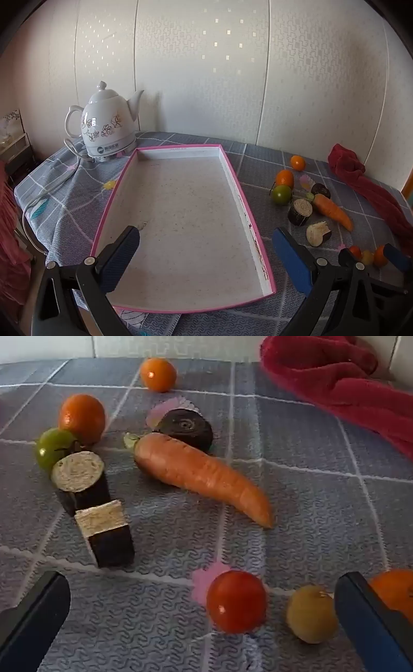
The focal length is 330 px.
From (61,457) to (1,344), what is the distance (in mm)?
308

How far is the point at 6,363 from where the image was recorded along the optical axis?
385 mm

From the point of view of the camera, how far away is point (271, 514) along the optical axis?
202 millimetres

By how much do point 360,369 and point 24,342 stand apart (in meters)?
0.419

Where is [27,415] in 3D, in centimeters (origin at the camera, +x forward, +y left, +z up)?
(28.1, 17.3, 8.3)

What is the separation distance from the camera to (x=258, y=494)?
203mm

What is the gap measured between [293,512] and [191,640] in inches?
4.23

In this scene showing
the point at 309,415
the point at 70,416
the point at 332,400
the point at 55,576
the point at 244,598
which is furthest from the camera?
the point at 309,415

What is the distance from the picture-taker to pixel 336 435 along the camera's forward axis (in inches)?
10.98

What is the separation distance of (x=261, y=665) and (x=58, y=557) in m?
0.126

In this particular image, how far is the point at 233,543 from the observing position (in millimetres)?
196

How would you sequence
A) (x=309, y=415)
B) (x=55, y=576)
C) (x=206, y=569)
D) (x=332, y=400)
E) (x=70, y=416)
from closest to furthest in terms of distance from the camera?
(x=55, y=576), (x=206, y=569), (x=70, y=416), (x=332, y=400), (x=309, y=415)

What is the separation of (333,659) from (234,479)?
0.121 metres

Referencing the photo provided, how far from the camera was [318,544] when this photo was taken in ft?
0.644

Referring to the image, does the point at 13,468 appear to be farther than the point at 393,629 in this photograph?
Yes

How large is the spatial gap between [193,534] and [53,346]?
0.347 m

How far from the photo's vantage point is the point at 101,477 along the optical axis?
19.4 centimetres

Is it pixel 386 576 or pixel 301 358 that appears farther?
pixel 301 358

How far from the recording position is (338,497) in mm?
223

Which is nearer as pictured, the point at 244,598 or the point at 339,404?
the point at 244,598

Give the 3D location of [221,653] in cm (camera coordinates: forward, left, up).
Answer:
(14.9, -0.7, -7.2)

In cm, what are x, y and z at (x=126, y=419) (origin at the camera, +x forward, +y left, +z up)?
(28.1, 7.1, 7.4)

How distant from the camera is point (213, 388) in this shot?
0.324 meters
